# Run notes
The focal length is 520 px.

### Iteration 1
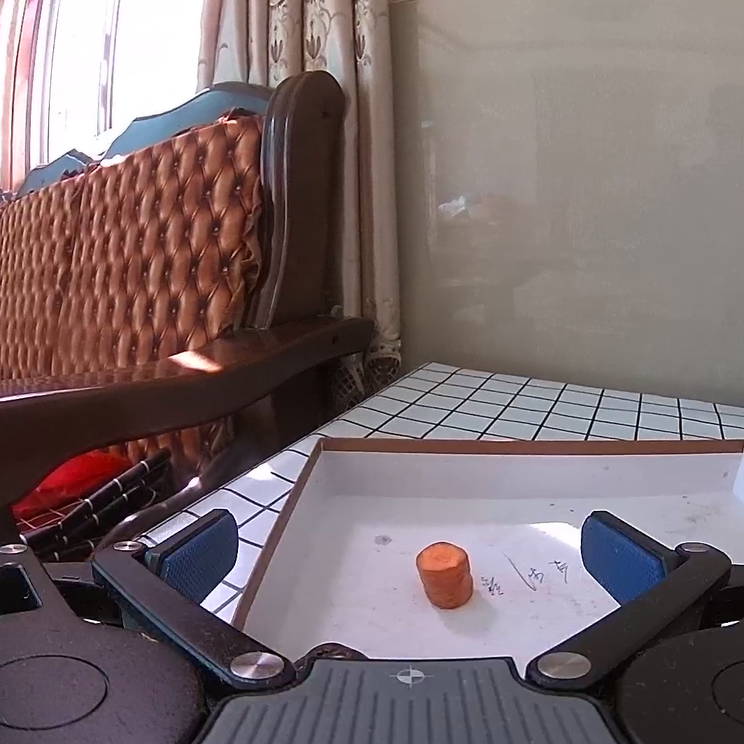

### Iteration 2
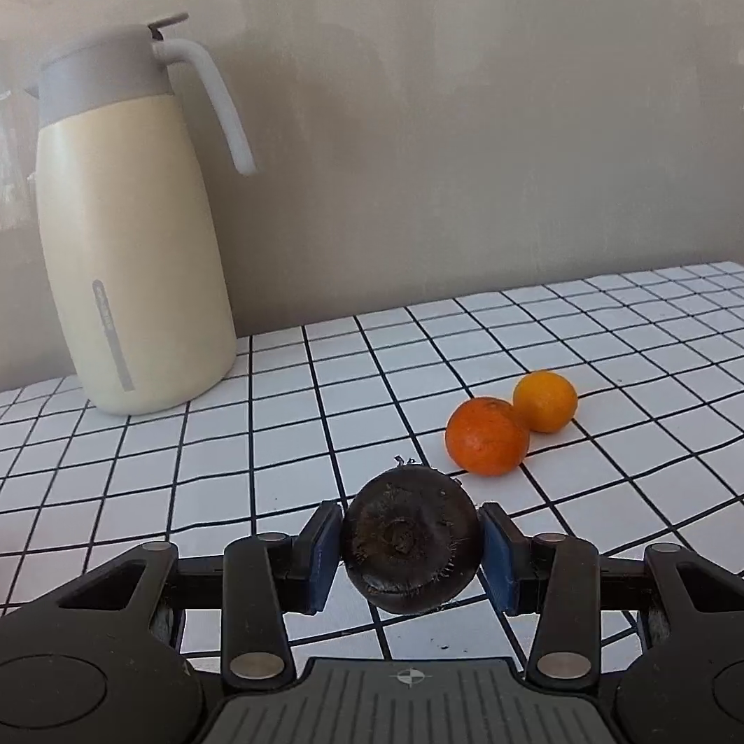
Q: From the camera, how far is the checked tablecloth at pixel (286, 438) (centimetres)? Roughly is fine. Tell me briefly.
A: Depth: 31 cm.
